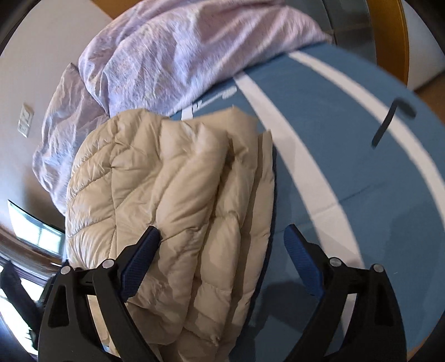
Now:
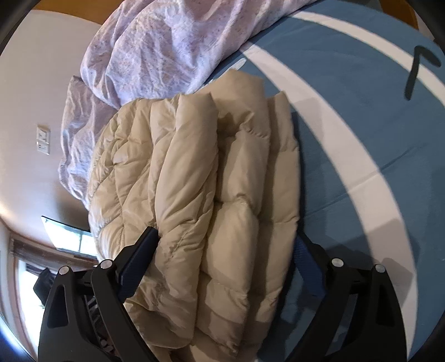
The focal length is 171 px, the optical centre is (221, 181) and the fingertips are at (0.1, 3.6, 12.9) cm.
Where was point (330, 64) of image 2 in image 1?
[312, 109]
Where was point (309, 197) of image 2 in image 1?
[278, 219]
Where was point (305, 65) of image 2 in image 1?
[289, 106]
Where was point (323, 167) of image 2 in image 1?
[291, 196]
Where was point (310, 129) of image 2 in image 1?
[284, 163]
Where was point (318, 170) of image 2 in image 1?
[286, 198]
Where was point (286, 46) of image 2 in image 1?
[276, 84]
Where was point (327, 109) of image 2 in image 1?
[301, 148]
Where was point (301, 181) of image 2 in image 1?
[273, 206]
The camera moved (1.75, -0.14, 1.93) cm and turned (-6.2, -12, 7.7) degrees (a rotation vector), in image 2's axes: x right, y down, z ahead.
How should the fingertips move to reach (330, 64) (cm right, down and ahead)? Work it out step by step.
Same point in image 1: (312, 109)
Lens distortion: too large to triangulate
Estimated depth ≈ 12.1 cm
Right of the camera ≈ 11.4 cm
Down from the camera ≈ -12.2 cm
From the fingertips = (right, down, depth) − fingertips = (11.4, -12.2, 12.1) − (0.1, 3.6, 12.9) = (11.3, -15.8, -0.8) cm
Between the fingers? no
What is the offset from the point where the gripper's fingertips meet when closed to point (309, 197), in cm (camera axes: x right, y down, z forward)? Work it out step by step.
Same point in image 1: (278, 219)
Lens distortion: too large to triangulate
Estimated depth ≈ 11.3 cm
Right of the camera ≈ 6.4 cm
Down from the camera ≈ 1.2 cm
From the fingertips = (right, down, depth) − fingertips = (6.4, 1.2, 11.3) − (0.1, 3.6, 12.9) = (6.3, -2.4, -1.6) cm
Between the fingers? no
